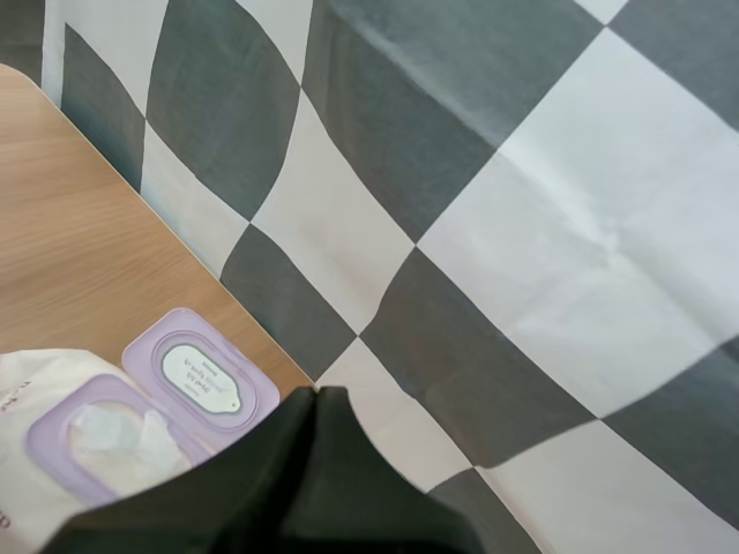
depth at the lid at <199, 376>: 328 millimeters
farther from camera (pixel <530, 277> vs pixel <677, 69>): pixel <530, 277>
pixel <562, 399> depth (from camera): 285 millimeters
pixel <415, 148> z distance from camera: 282 millimeters
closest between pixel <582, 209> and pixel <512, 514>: pixel <582, 209>
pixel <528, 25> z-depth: 231 millimeters
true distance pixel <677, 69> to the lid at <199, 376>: 342 millimeters
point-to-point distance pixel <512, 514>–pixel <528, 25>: 369 millimeters
